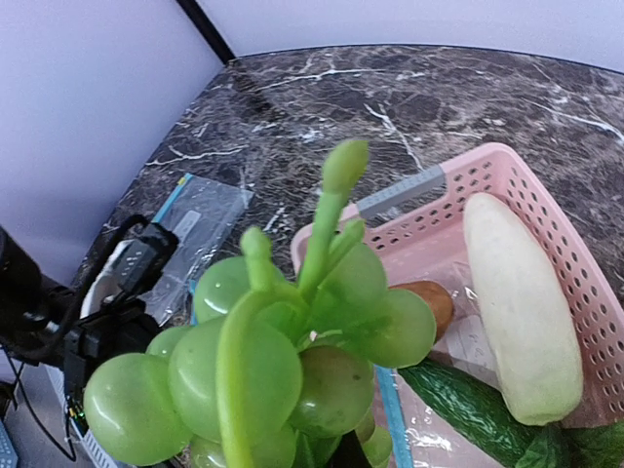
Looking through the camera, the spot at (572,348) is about 15.5 cm away.
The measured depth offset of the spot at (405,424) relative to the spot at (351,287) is 16.0 cm.
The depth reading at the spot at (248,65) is 69.9 cm.
